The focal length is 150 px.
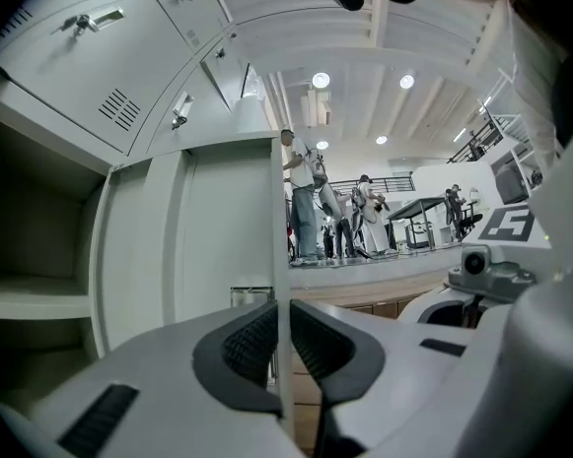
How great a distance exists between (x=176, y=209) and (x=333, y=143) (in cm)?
635.5

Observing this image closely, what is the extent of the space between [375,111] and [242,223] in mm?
6033

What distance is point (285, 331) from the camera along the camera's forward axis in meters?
0.107

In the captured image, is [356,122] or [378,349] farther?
[356,122]

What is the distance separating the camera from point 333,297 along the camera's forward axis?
0.500 meters

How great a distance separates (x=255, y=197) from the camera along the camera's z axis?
0.446 ft

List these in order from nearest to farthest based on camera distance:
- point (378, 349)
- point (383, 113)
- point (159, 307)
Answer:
point (378, 349), point (159, 307), point (383, 113)

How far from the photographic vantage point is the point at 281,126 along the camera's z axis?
15.100 ft

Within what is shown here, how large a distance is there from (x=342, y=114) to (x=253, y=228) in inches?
231.60

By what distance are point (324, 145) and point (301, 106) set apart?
1721mm

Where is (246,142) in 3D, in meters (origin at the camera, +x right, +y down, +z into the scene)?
(-0.042, -0.091, 0.141)

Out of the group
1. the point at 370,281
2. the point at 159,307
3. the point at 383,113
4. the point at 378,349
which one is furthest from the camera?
the point at 383,113

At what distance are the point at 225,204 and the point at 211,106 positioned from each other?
486mm

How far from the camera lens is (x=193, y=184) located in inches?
5.54

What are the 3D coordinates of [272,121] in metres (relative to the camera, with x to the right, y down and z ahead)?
(-0.437, -3.522, 4.246)

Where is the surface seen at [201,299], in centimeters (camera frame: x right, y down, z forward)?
(-8.0, 6.8, 12.2)

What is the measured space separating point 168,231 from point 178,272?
0.136 ft

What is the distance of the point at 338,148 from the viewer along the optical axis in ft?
17.219

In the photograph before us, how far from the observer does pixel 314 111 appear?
4227 mm

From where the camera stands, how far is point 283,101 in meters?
3.758

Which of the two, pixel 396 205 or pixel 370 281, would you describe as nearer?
pixel 370 281

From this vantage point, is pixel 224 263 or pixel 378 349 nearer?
pixel 378 349

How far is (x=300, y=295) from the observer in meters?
0.585
